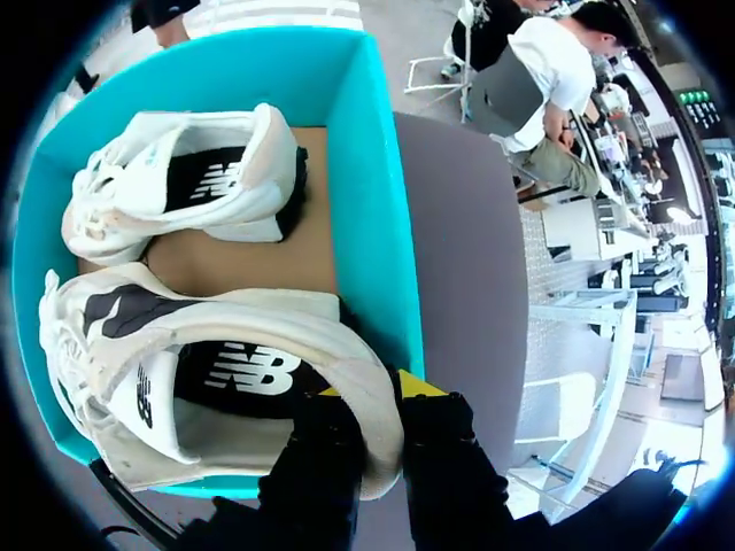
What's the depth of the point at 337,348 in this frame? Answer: About 7 cm.
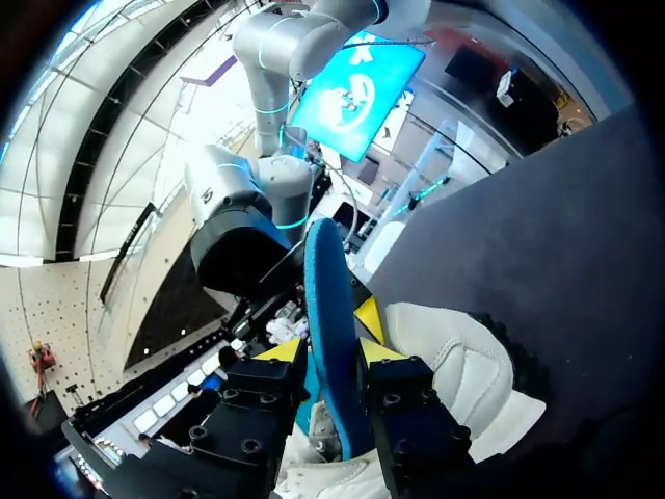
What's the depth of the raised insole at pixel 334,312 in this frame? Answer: About 10 cm.
